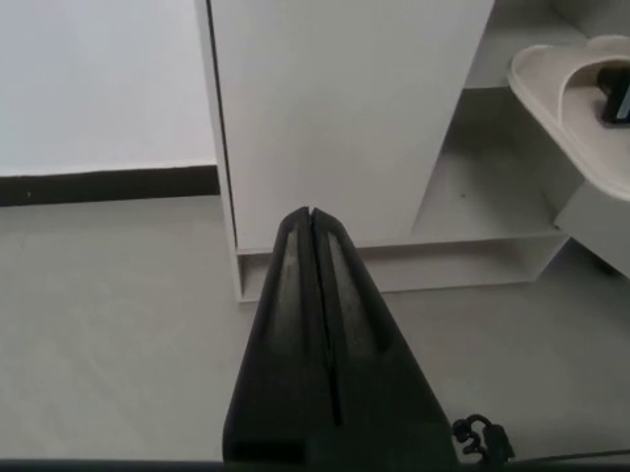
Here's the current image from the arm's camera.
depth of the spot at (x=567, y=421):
61.0 cm
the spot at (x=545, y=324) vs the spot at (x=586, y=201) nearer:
the spot at (x=586, y=201)
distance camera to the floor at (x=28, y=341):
57.9 cm
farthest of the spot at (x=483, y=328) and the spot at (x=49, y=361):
the spot at (x=483, y=328)
